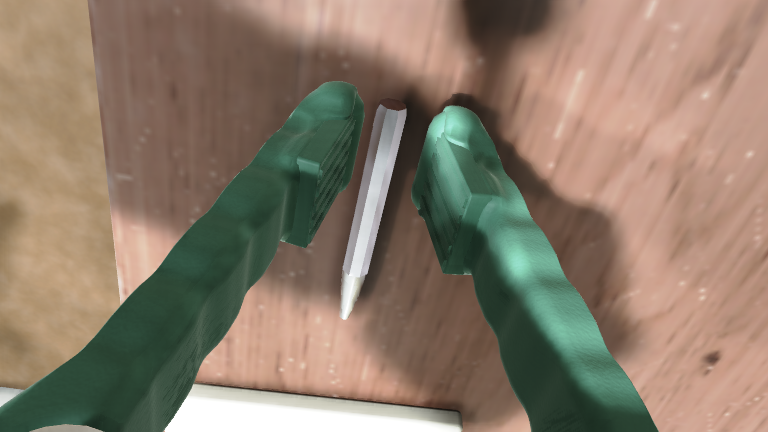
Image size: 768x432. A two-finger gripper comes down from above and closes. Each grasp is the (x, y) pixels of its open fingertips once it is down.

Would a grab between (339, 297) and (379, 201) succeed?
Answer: No

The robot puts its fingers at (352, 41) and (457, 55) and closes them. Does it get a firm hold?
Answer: No

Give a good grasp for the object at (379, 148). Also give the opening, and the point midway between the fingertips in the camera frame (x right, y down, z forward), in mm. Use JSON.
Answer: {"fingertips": [[322, 209], [409, 225]], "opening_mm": 33, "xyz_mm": [-6, 0, 220]}

